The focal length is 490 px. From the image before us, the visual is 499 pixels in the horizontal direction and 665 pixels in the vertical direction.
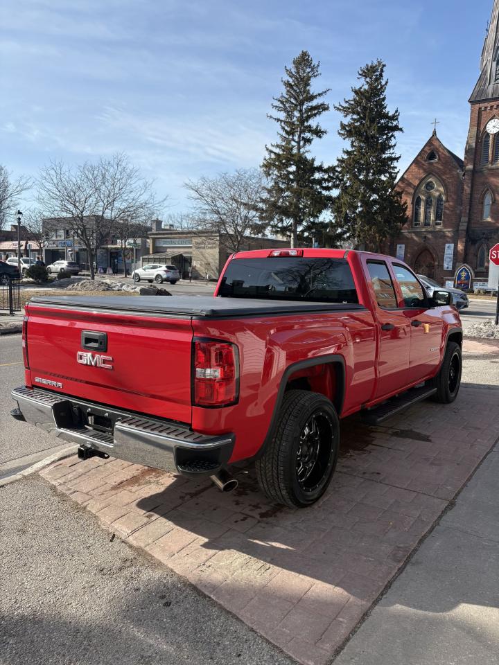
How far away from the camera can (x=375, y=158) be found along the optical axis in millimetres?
42062

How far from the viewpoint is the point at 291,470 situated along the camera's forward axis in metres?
3.24

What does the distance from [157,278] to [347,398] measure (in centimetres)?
3900

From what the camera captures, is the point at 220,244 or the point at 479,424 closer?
the point at 479,424

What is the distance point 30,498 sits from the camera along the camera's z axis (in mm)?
3686

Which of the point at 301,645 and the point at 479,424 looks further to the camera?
the point at 479,424

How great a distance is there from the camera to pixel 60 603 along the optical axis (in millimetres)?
2545

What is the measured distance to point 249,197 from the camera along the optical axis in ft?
139

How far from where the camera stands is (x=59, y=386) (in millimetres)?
3580

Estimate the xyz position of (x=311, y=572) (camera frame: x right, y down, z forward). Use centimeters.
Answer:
(35, 136, 280)

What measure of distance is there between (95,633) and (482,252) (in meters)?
47.0

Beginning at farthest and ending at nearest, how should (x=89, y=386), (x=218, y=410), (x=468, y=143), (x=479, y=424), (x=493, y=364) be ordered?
(x=468, y=143)
(x=493, y=364)
(x=479, y=424)
(x=89, y=386)
(x=218, y=410)

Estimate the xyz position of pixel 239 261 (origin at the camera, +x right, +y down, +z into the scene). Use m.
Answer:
(-0.11, -0.75, 5.24)

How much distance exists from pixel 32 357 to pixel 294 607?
8.50 feet

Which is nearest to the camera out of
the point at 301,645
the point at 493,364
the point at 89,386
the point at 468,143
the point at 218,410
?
the point at 301,645

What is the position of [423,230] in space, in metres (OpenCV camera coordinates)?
(16.34, -9.58, 46.31)

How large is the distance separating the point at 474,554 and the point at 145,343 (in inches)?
92.5

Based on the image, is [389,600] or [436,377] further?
[436,377]

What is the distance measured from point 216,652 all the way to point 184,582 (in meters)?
0.55

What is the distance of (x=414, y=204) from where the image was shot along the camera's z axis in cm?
4747

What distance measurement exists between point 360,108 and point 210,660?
4606 centimetres

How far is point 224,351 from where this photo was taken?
2.73 m

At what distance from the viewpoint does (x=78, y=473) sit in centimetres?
410
